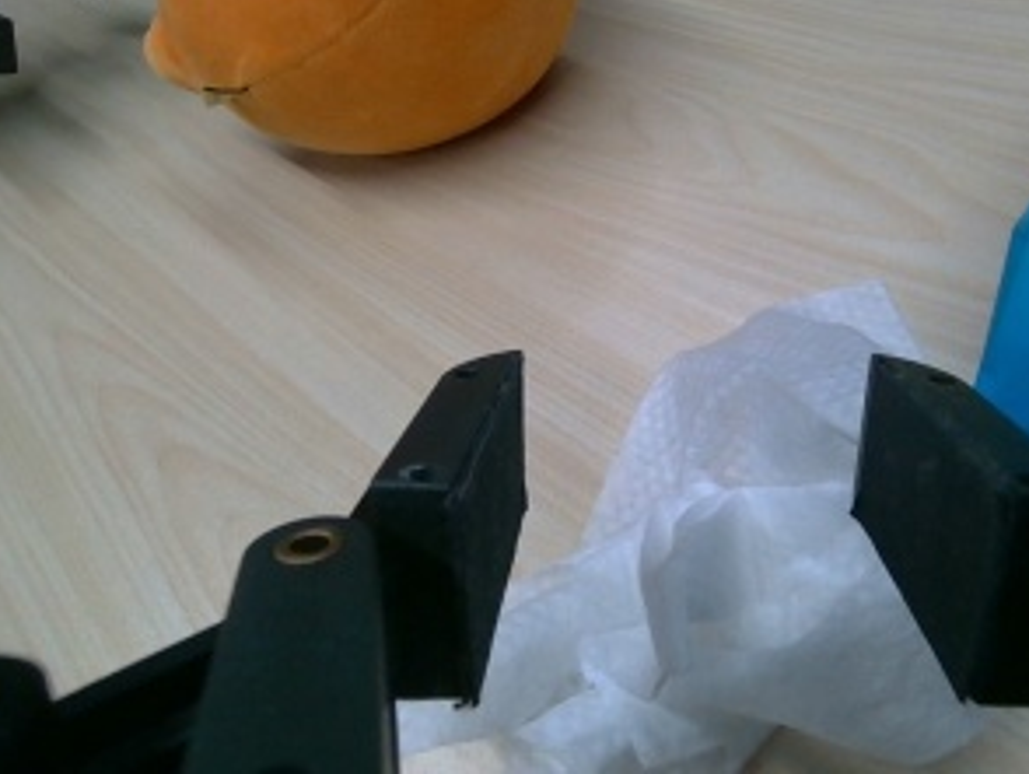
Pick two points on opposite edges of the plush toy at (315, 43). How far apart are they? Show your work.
Real size ≈ 13.8 cm
Edge pixels: (148, 43), (561, 43)
Apparent size = 561 - 148 = 413 px
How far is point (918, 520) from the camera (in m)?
0.082
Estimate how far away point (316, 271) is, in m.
0.243
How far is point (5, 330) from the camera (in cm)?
26.3
